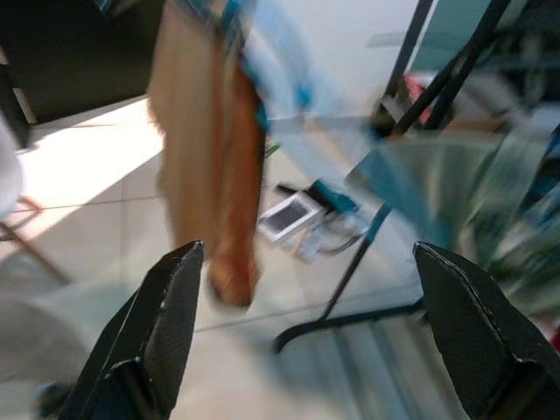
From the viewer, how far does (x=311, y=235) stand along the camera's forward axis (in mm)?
1234

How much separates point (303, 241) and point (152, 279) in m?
1.140

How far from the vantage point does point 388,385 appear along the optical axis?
0.909 metres

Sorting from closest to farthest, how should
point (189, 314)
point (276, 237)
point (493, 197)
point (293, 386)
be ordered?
point (189, 314)
point (493, 197)
point (293, 386)
point (276, 237)

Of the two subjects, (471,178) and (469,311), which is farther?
(471,178)

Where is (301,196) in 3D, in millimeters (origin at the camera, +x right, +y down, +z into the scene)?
(90, -21, 1351)

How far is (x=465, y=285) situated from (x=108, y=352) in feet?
0.264

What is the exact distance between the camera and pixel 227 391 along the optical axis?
872 millimetres

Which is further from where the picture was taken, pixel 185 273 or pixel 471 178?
pixel 471 178

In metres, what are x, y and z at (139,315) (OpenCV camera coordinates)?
(-0.030, 0.025, 0.076)

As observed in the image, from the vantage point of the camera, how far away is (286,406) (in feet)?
2.830

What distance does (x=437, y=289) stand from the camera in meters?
0.097

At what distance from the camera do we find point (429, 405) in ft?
2.889

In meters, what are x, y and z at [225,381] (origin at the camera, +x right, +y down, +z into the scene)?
(-0.132, 0.454, 0.888)

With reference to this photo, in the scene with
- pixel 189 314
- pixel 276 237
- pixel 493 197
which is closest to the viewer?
pixel 189 314

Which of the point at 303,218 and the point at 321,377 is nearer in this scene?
the point at 321,377

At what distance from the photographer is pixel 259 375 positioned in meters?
0.903

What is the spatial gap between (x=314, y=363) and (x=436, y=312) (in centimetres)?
93.2

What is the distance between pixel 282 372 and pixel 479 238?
2.285ft

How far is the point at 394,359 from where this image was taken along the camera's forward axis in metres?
0.958

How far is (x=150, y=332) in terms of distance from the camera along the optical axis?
7.2 cm

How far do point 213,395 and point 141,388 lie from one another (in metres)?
0.918

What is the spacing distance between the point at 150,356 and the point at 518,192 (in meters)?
0.387
